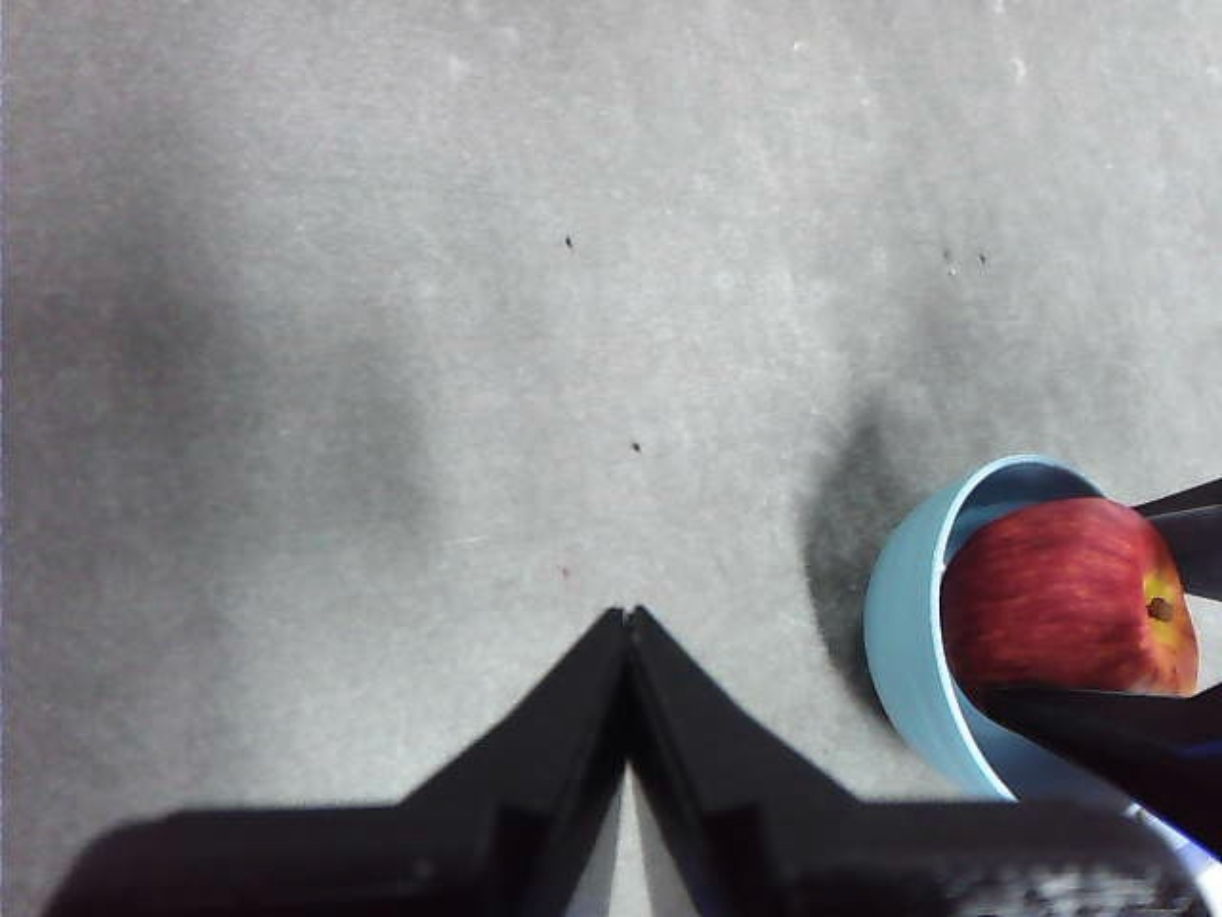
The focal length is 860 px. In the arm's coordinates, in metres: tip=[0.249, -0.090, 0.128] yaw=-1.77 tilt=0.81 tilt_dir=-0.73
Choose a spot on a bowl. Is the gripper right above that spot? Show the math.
Bowl: at (907, 633)
Spot straight below the gripper: (420, 685)
Gap right in the picture ≈ 0.137 m
Gap up in the picture ≈ 0.017 m
Picture right, in the arm's axes = (cos(yaw), sin(yaw)) = (cos(-1.77), sin(-1.77)) = (-0.198, -0.980)
Picture up, in the arm's axes = (-sin(yaw), cos(yaw)) = (0.980, -0.198)
Move = gap right × picture right + gap up × picture up = 0.137 × (-0.198, -0.980) + 0.017 × (0.980, -0.198) = (-0.010, -0.138) m
Target = tip + move = (0.249, -0.090) + (-0.010, -0.138) = (0.239, -0.228) m
Distance to move = √((-0.010)² + (-0.138)²) = 0.138 m
Lined up (within 0.02 m)? 0.138 ≥ 0.02, so no
